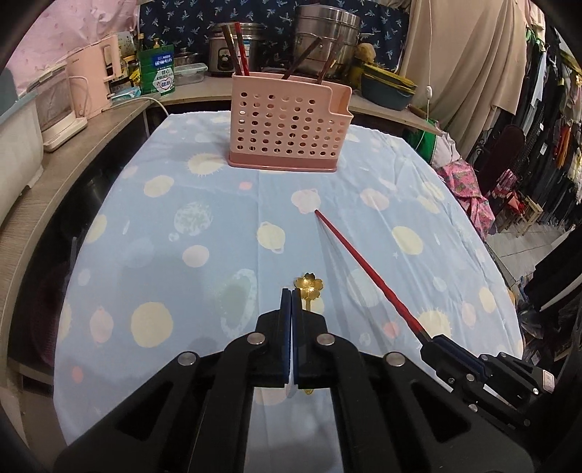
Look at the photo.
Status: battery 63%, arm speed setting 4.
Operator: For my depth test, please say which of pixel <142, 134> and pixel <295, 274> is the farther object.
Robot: pixel <142, 134>
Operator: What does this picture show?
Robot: It shows a black robotic gripper holding a thin red stick over a table, with a pink container of sticks at the far end.
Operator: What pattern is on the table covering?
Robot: Round spots, like polka dots
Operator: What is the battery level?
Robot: The battery is at 63%.
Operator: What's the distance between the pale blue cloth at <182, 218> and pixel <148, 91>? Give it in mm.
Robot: 614
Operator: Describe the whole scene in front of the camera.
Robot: A table with a pale blue spotted covering stands in a cluttered room, with a pink perforated container at its far end and a thin red stick held up over it by a black gripper. Counters with pots, bowls and appliances run along the left and back. Clothes hang on the right beside a beige curtain.
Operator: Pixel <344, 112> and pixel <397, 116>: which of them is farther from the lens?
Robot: pixel <397, 116>
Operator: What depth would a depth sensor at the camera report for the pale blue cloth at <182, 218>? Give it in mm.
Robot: 253
